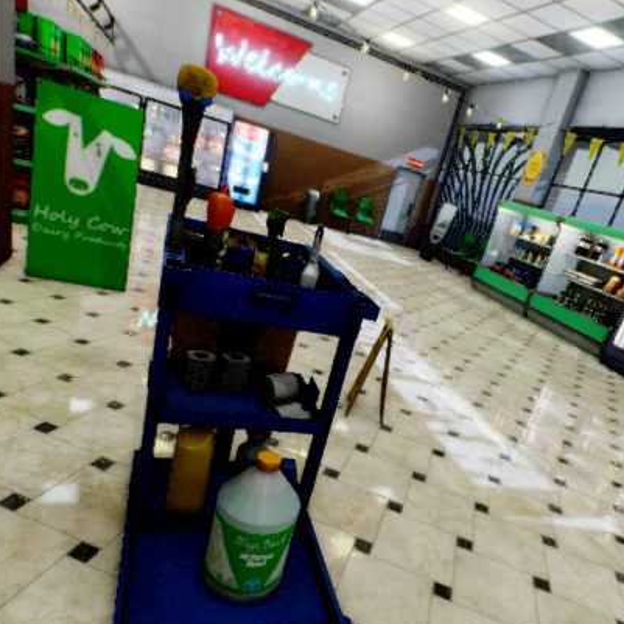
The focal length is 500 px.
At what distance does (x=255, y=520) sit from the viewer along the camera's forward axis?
170 cm

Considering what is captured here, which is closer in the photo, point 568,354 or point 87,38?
point 568,354

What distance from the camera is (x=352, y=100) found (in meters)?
15.1

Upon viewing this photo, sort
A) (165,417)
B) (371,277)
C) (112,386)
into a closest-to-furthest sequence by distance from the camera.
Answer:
(165,417) → (112,386) → (371,277)

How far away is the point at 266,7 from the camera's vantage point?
14.0m

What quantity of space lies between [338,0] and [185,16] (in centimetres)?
395

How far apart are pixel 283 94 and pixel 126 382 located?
12747mm

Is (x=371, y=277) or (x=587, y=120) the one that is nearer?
(x=371, y=277)

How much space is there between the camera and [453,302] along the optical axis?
951cm

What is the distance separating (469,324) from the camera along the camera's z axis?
26.3 ft

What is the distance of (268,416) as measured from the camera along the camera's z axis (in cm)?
202

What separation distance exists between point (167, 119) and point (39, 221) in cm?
963

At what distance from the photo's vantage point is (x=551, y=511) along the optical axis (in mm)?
3062

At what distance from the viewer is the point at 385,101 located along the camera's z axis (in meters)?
15.3

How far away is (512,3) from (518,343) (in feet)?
19.2

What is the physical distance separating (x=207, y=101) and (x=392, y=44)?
14.2m

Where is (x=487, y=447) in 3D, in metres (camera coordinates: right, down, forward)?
(1.43, 1.10, 3.78)

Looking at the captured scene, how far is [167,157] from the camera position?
542 inches

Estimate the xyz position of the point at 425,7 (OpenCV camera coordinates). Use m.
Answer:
(2.33, -5.89, 10.63)

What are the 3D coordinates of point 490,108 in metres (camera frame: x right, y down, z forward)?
(5.10, -5.58, 14.45)

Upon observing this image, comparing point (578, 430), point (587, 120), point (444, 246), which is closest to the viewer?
point (578, 430)

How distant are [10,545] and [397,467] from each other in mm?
2130
